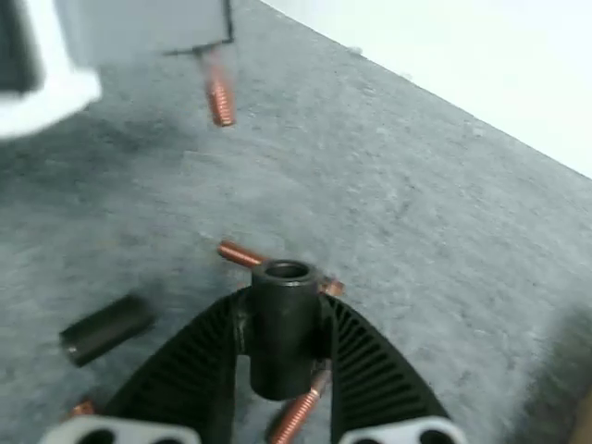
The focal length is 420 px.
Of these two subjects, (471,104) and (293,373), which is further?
(471,104)

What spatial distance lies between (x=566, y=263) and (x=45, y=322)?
340mm

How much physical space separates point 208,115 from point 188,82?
47 millimetres

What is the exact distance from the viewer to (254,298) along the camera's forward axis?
11.1 centimetres

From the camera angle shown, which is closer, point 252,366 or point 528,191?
point 252,366

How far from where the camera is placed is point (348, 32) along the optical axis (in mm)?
474

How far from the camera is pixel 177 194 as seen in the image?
0.26 metres

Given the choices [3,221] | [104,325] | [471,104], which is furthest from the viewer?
[471,104]

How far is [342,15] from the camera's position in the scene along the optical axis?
0.47m

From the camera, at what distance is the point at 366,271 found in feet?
0.85

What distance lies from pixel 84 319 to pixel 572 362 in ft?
0.89

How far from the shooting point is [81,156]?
0.27 m

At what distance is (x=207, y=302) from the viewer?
218 mm

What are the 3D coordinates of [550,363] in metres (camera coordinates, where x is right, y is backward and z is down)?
(0.144, -0.248, 0.084)

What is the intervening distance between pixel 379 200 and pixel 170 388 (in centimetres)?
24.6

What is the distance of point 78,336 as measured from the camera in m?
0.18

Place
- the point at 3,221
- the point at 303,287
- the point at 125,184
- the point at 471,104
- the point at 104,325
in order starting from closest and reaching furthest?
the point at 303,287 < the point at 104,325 < the point at 3,221 < the point at 125,184 < the point at 471,104

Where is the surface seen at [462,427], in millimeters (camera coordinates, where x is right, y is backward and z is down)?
(77, -208, 102)

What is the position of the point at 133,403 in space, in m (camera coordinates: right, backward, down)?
(-0.032, -0.076, 0.033)

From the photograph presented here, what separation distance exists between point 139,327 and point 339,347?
12.8 cm

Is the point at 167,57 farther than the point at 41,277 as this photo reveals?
Yes

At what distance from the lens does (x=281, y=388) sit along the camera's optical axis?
0.12m

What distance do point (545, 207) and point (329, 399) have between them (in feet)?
0.89
